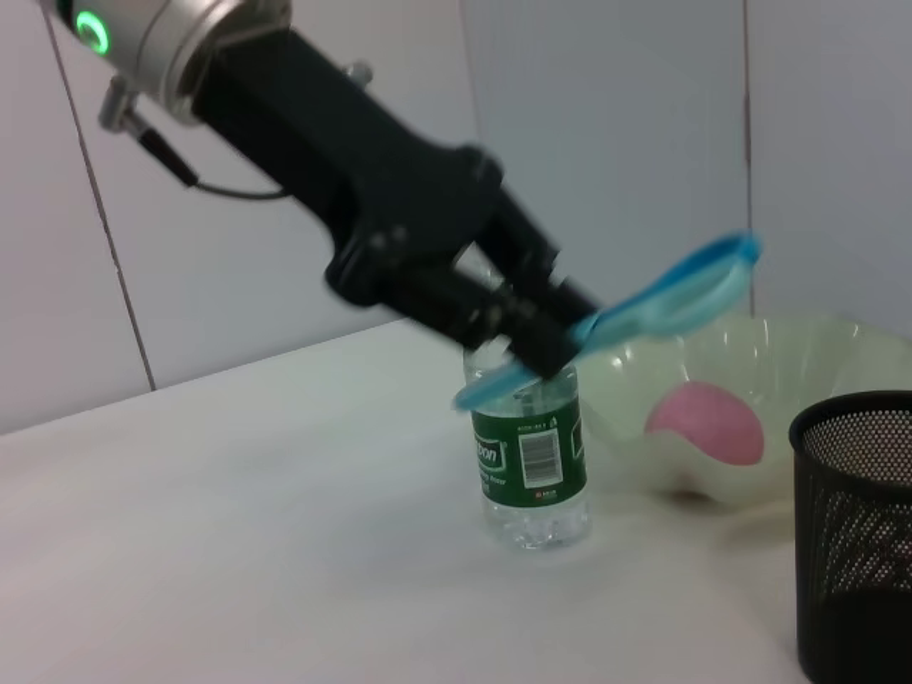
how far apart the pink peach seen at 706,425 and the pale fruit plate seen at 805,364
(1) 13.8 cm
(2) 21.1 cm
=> (1) 13.8 cm
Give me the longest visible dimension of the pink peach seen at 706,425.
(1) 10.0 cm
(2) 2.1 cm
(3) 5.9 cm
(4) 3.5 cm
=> (3) 5.9 cm
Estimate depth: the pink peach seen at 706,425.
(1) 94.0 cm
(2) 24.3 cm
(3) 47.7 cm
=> (3) 47.7 cm
